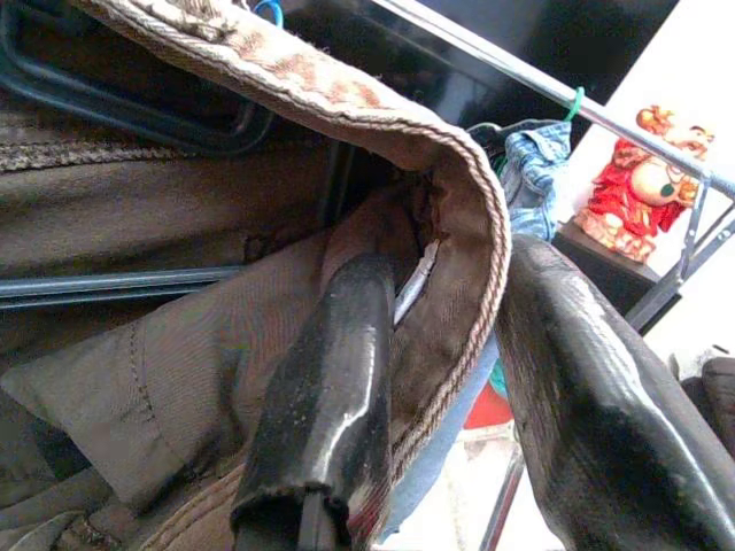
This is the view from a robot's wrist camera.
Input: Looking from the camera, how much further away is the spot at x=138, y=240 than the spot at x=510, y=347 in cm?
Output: That's about 3.6cm.
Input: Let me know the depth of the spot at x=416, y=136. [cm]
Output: It's about 7.5cm away.
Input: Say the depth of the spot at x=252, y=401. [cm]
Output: It's roughly 10.5cm from the lens.
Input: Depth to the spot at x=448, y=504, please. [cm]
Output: 84.7cm from the camera.
